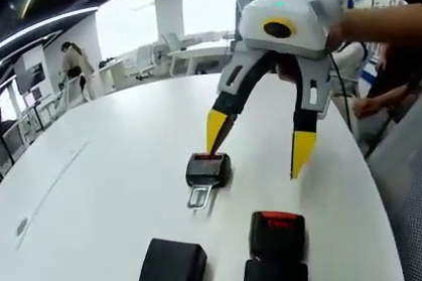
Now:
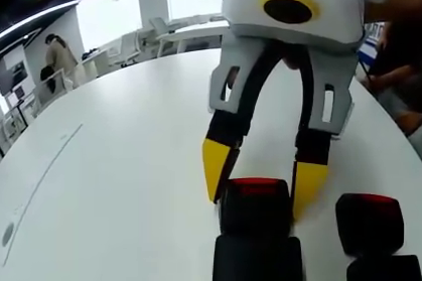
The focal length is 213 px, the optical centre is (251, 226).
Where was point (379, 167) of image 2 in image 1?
[315, 186]
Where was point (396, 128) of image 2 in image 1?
[357, 147]
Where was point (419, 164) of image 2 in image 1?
[368, 181]
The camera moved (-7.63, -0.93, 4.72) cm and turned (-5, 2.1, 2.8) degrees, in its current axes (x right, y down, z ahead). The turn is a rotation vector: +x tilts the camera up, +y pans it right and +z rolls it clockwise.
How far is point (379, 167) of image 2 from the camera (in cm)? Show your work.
In image 1: (315, 186)
Lens distortion: too large to triangulate
Depth ~ 20.2 cm
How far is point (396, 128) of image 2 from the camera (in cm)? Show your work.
In image 1: (357, 147)
Lens distortion: too large to triangulate
Depth ~ 25.5 cm
